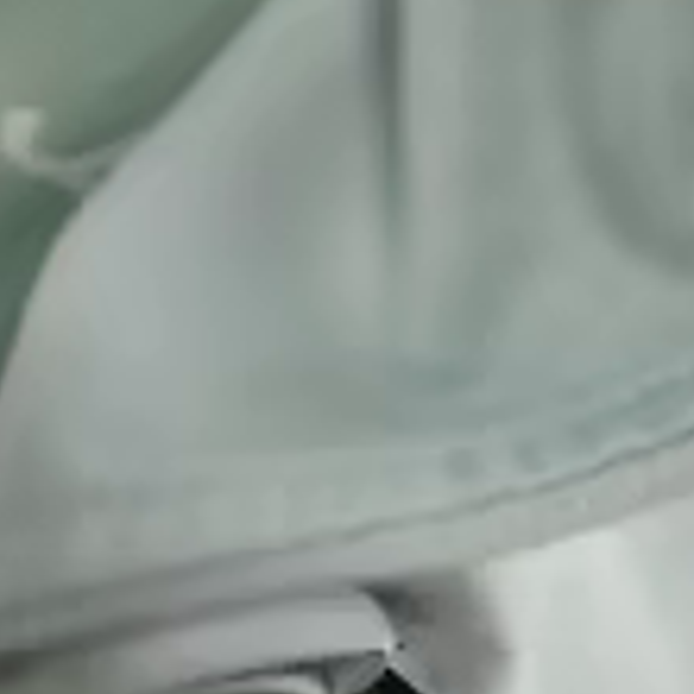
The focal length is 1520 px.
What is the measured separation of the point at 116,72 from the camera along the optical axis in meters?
0.111

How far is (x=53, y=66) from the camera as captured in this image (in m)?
0.108

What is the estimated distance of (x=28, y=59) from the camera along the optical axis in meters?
0.106

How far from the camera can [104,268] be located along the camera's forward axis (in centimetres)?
11.5

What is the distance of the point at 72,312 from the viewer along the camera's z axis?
0.378 ft

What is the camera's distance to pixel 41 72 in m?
0.107

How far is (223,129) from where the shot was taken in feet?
0.387

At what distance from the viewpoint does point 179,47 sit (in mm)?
113
